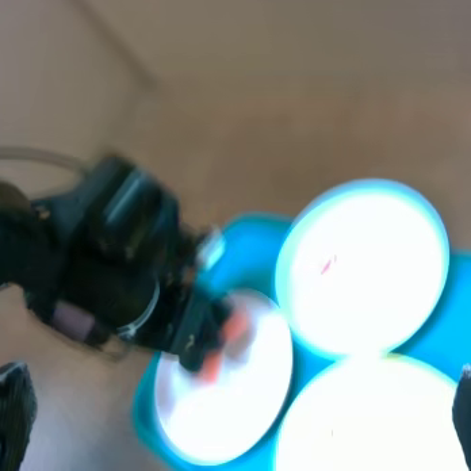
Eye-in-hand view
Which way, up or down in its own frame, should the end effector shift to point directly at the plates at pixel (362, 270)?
Down
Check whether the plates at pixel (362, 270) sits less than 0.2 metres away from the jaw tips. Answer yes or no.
No
